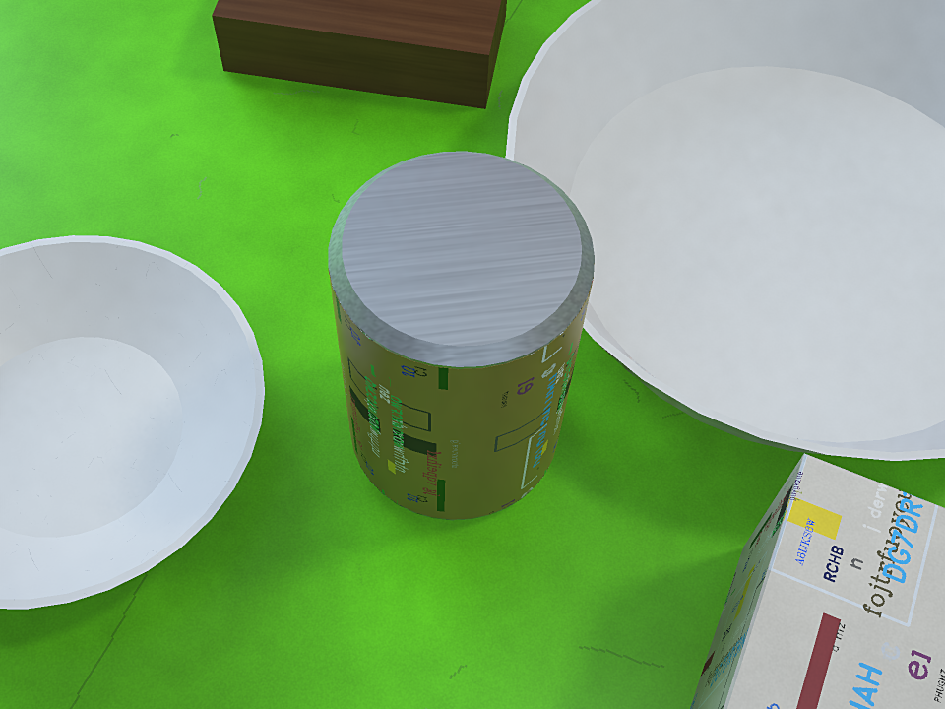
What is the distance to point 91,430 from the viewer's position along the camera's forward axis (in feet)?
1.282

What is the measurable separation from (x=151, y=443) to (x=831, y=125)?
0.308m

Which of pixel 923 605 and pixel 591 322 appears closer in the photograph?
pixel 923 605

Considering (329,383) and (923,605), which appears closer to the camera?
(923,605)

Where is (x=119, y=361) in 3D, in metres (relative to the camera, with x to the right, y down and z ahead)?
(-0.128, 0.003, 0.405)

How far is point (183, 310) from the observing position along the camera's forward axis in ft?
1.325

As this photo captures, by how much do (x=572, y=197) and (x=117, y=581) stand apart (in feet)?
0.749

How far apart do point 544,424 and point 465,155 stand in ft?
0.281

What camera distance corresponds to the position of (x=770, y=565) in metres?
0.300

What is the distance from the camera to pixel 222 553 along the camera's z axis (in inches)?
14.69

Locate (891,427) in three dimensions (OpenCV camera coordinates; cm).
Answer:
(15.1, 2.6, 40.2)

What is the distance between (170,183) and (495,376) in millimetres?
217

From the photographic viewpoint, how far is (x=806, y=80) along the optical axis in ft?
1.609

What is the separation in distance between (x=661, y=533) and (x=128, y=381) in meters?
0.196

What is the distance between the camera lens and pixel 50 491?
0.378m

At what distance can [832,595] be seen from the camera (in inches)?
11.63

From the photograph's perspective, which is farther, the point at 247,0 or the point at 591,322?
the point at 247,0

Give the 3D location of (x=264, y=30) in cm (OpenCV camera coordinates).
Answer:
(-8.6, -13.5, 46.3)

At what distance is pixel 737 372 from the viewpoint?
41.2cm

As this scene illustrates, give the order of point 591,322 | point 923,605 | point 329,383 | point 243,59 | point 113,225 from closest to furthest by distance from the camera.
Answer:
point 923,605 < point 591,322 < point 329,383 < point 113,225 < point 243,59

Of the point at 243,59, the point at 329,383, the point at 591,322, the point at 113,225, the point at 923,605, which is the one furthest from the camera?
the point at 243,59

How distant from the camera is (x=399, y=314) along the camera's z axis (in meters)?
0.294

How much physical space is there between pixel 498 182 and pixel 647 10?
0.189 metres
